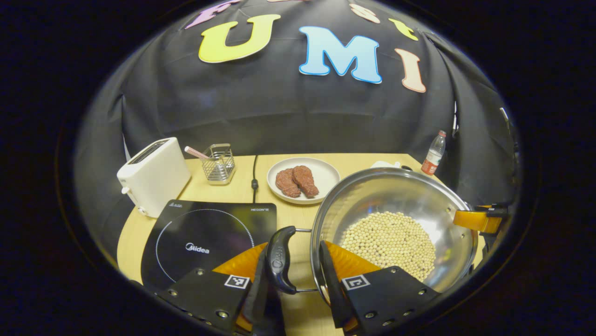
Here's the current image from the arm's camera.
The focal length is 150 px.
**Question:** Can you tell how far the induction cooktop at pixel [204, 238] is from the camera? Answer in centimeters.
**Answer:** Estimated at 20.5 cm.

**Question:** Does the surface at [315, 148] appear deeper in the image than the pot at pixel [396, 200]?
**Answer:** Yes

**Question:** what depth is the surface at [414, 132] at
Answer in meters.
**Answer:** About 0.631 m from the camera.

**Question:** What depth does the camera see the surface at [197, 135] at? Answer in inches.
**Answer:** Around 20.6 in.

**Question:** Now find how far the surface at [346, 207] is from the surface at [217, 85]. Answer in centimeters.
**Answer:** I get 61.6 cm.

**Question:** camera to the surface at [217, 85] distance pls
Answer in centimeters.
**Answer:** It's 42.5 cm away.

